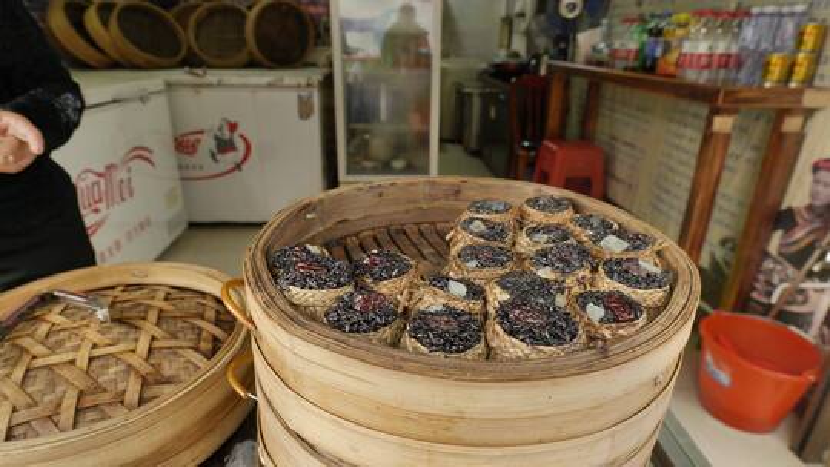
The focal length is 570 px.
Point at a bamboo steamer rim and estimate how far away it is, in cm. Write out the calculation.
Pixel: (460, 367)
Endpoints: (245, 272), (693, 312)
Size in the image = sqrt((693 - 245)**2 + (312 - 272)**2) = 450 px
Physical size ~ 46.4 cm
Distance from the camera = focal length * physical size / size in the image = 570 * 46.4 / 450 = 58.8 cm
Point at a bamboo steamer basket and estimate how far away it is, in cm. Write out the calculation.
Pixel: (457, 384)
Endpoints: (231, 283), (669, 380)
Size in the image = sqrt((669 - 231)**2 + (380 - 283)**2) = 449 px
Physical size ~ 45.4 cm
Distance from the camera = focal length * physical size / size in the image = 570 * 45.4 / 449 = 57.6 cm
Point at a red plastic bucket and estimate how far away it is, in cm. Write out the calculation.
Pixel: (753, 370)
Endpoints: (703, 347), (804, 392)
Size in the image = sqrt((804 - 703)**2 + (392 - 347)**2) = 111 px
Physical size ~ 29.4 cm
Distance from the camera = focal length * physical size / size in the image = 570 * 29.4 / 111 = 151.0 cm
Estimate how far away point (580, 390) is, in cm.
55.2
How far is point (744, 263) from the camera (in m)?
1.72
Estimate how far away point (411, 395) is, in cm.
54.6
